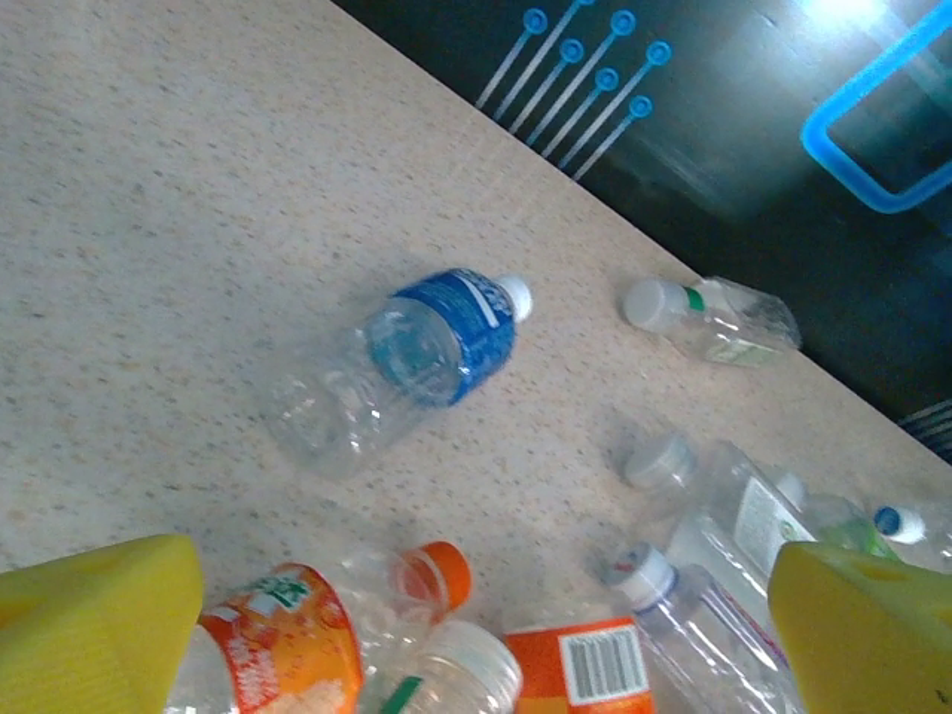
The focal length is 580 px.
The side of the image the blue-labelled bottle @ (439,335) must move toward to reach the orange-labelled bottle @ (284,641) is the left.
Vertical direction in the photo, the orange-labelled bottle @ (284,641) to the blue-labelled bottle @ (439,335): up.
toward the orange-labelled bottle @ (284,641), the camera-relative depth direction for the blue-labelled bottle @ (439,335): closer
